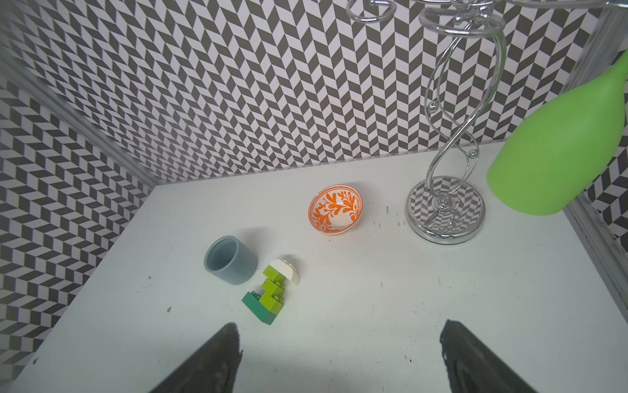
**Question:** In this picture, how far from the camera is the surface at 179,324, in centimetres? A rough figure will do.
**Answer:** 44 centimetres

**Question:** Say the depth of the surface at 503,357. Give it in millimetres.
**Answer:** 290 millimetres

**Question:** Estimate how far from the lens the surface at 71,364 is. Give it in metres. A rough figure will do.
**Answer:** 0.46 metres

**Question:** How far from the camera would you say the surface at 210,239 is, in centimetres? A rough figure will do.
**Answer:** 55 centimetres

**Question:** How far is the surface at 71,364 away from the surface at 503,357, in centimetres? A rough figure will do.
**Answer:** 79 centimetres

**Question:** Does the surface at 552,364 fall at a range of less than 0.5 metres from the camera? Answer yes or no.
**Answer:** yes

